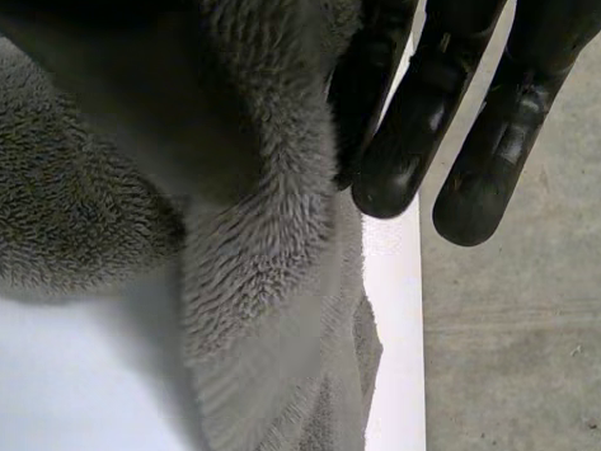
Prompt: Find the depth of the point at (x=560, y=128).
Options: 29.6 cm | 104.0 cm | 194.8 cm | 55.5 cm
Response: 55.5 cm

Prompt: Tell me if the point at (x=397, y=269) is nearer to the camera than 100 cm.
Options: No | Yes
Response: Yes

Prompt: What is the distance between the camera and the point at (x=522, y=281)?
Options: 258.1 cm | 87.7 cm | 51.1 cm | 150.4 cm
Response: 51.1 cm

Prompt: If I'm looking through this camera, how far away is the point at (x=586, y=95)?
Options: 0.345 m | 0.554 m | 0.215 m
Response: 0.554 m

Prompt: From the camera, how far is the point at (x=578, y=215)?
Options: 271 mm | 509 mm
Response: 509 mm

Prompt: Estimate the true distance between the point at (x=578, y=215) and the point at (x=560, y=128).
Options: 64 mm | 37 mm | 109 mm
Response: 109 mm

